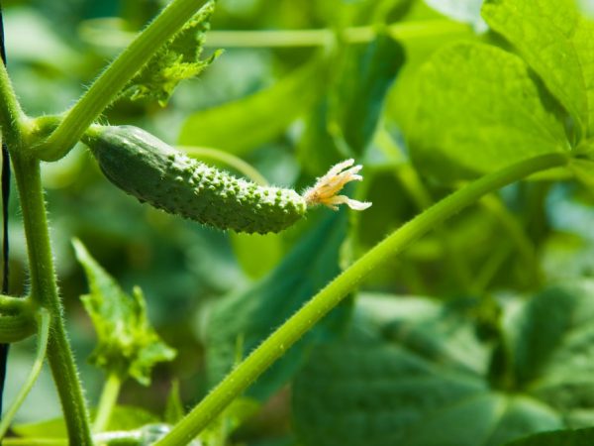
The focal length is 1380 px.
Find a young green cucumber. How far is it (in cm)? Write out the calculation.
Pixel: (206, 183)
Endpoints: (83, 140), (364, 207)
Span in the image = √((364 − 83)² + (207 − 140)²) = 289 px
True span ≈ 8.0 cm
Distance = focal length × true span ÷ span in the image = 1380 × 8.0 ÷ 289 = 38.2 cm
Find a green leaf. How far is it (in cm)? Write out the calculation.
Pixel: (276, 308)
Endpoints: (213, 384), (346, 221)
Span in the image = √((346 − 213)² + (384 − 221)²) = 210 px
True span ≈ 8.3 cm
Distance = focal length × true span ÷ span in the image = 1380 × 8.3 ÷ 210 = 54.5 cm
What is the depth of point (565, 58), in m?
0.418
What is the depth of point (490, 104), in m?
0.461
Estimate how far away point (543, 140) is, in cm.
45.5
